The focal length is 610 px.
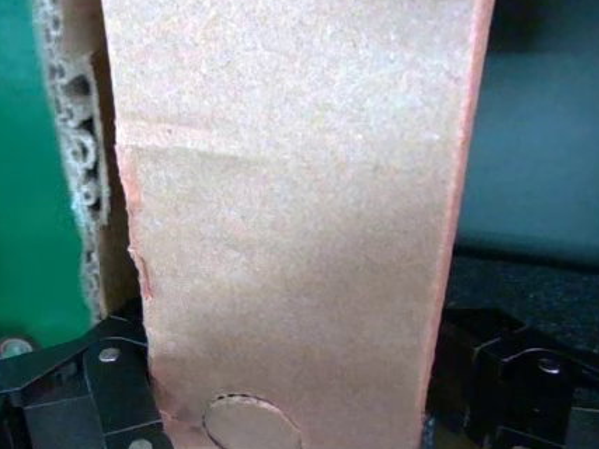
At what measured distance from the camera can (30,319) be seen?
4.181 ft

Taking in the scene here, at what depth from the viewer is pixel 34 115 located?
1001 millimetres

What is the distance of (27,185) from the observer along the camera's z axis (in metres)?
1.083

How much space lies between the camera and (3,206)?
3.695 ft

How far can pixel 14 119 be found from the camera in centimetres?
101.5

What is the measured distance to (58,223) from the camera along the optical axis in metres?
1.113
